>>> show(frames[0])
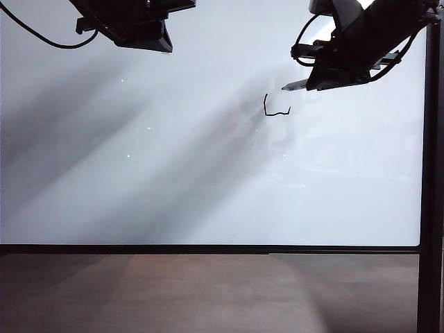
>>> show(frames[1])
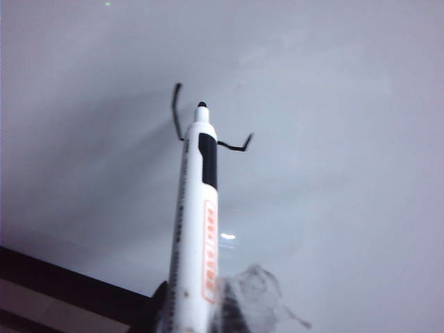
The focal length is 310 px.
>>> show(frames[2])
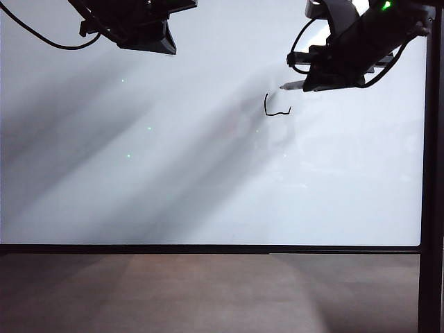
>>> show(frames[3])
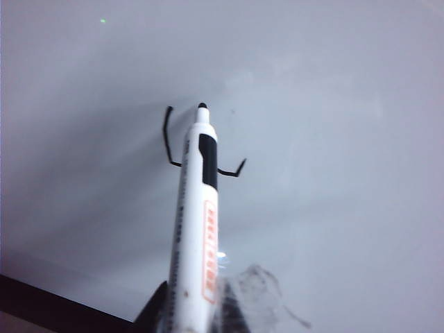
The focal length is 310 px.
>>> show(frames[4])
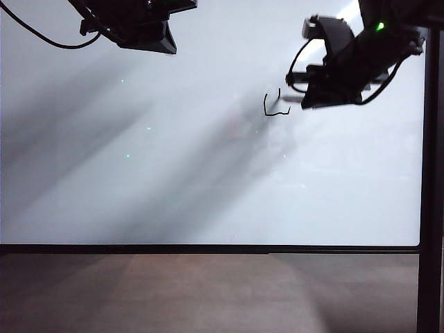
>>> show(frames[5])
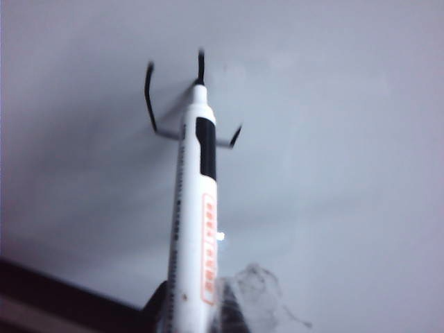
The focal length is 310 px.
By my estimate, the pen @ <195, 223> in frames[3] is 10.4cm from the camera.
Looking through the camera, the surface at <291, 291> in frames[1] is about 28.4cm away.
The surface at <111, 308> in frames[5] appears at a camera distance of 35.9cm.
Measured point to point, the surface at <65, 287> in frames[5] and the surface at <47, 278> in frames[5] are 2.4cm apart.
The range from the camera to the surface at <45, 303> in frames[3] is 38.5cm.
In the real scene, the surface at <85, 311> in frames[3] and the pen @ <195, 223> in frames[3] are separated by 35.7cm, point to point.
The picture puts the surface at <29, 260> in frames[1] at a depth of 42.6cm.
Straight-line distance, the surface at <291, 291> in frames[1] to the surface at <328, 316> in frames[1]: 4.5cm.
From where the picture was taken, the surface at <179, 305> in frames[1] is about 8.6cm away.
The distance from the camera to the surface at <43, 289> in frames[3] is 38.7cm.
